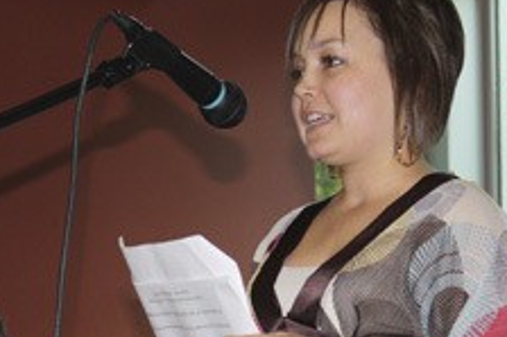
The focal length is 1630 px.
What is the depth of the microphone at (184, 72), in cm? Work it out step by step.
Edge pixels: (113, 12), (241, 122)
Actual size parallel to the image plane ≈ 20.4 cm
Size in pixels = √((241 − 113)² + (122 − 12)²) = 169 px
Depth = focal length × actual size / size in pixels = 1630 × 20.4 / 169 = 196.8 cm
